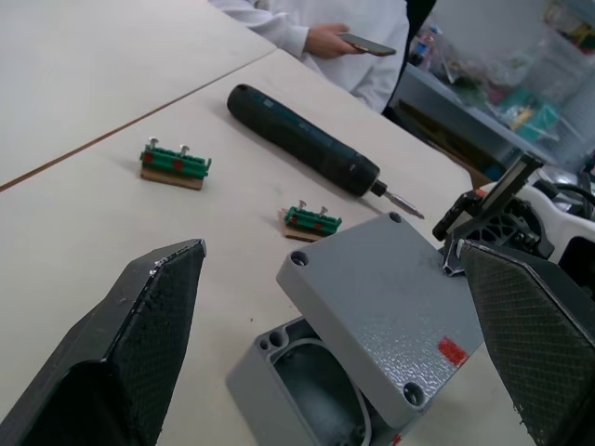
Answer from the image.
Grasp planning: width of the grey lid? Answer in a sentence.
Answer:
In reality, the grey lid is 6.9 cm wide.
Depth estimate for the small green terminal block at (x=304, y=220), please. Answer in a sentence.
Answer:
The camera is separated from the small green terminal block at (x=304, y=220) by 28.6 cm.
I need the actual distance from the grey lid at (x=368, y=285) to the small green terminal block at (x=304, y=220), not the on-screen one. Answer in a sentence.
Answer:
The small green terminal block at (x=304, y=220) lies at a distance from the grey lid at (x=368, y=285) of about 14.3 cm.
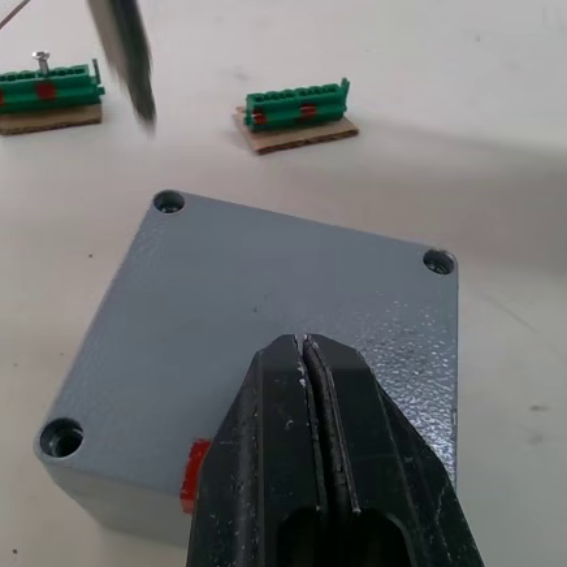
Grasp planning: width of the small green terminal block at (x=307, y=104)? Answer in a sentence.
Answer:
In reality, the small green terminal block at (x=307, y=104) is 1.5 cm wide.
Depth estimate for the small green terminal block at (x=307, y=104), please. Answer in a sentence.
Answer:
The camera is separated from the small green terminal block at (x=307, y=104) by 22.7 cm.
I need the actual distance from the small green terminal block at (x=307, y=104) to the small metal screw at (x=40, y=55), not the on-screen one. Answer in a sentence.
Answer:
The small metal screw at (x=40, y=55) lies at a distance from the small green terminal block at (x=307, y=104) of about 11.2 cm.
